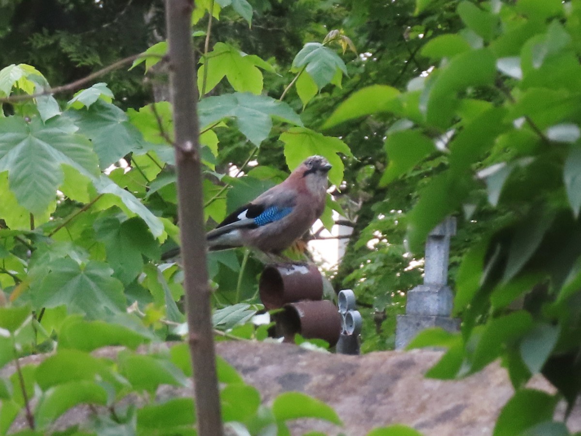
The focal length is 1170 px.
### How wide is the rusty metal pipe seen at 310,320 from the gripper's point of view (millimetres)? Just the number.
68

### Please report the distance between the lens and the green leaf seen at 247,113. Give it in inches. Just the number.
87.0

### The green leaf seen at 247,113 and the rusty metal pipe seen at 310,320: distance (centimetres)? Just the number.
41.5

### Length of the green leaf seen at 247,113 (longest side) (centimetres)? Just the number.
19.8

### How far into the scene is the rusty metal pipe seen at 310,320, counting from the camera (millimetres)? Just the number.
2105

